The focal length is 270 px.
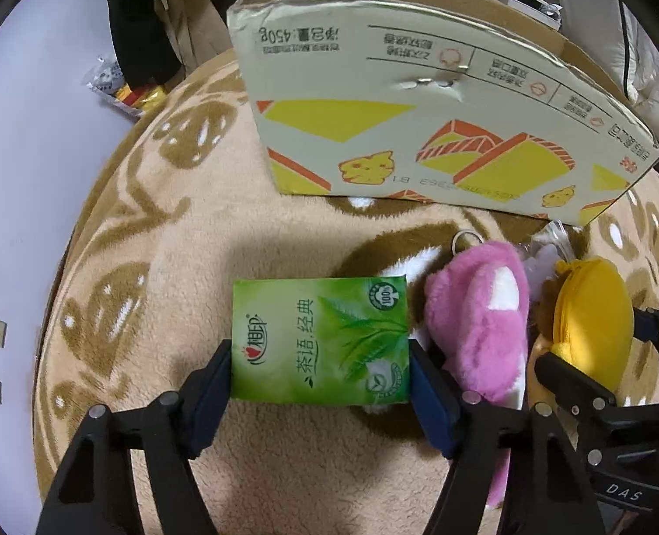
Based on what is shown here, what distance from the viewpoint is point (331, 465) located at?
107 mm

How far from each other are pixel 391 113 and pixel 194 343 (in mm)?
148

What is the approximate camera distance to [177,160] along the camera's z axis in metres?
0.198

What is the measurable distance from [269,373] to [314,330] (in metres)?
0.025

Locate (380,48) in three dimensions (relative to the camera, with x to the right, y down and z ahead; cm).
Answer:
(1.7, -7.1, 6.5)

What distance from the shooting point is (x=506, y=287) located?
0.265ft

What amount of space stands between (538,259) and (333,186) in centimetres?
13.9

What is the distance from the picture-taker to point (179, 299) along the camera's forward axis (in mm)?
141

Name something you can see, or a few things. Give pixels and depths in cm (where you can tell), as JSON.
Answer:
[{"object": "pink plush toy", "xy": [481, 320], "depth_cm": 7.8}, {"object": "metal key ring", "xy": [468, 238]}, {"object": "yellow plush toy", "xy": [590, 320]}, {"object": "green tissue pack", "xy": [319, 340], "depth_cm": 10.1}, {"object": "beige patterned blanket", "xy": [157, 232], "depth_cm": 17.3}]

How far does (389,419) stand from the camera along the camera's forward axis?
11.5 cm

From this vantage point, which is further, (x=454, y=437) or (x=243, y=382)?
(x=243, y=382)

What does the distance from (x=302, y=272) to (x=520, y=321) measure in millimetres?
107

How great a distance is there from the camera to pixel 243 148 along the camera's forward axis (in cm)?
18.4

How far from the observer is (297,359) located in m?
0.099

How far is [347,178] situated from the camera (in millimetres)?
138

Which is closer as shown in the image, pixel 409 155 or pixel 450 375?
pixel 450 375

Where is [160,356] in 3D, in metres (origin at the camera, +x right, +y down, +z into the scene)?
(-0.099, 0.052, 0.129)

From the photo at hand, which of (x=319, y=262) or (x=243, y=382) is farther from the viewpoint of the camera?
(x=319, y=262)
